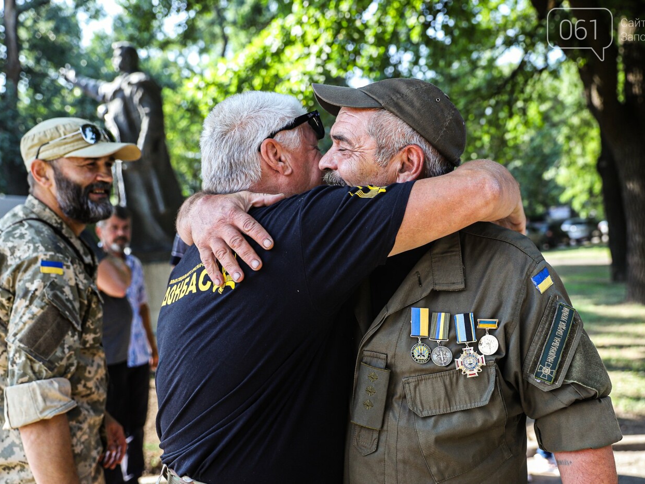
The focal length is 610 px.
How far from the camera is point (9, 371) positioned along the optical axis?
227 centimetres

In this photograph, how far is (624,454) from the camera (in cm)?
508

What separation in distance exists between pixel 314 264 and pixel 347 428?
520 mm

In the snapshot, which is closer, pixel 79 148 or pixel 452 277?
pixel 452 277

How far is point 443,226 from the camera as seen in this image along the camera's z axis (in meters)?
1.61

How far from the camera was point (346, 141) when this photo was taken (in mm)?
1922

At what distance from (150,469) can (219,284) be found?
416 centimetres

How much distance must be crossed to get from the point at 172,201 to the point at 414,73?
168 inches

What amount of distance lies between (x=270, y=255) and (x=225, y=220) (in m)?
0.18

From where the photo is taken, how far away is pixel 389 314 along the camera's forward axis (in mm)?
1713

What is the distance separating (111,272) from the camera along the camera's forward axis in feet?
15.0

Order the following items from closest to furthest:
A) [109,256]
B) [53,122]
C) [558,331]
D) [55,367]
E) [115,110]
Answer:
[558,331] → [55,367] → [53,122] → [109,256] → [115,110]

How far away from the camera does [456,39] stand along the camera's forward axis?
8.78 meters

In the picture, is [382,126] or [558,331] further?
[382,126]

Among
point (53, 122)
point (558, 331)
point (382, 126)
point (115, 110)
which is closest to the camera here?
point (558, 331)

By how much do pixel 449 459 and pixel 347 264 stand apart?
0.57 m

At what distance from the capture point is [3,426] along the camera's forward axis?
2.42 m

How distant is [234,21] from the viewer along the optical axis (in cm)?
2432

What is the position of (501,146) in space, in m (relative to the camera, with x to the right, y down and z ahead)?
(3.31, -1.78, 11.28)

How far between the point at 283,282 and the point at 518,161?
91.6ft

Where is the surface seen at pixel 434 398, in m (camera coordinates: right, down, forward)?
(0.29, 0.41, 1.60)

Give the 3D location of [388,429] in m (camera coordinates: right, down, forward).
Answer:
(0.18, 0.51, 1.65)
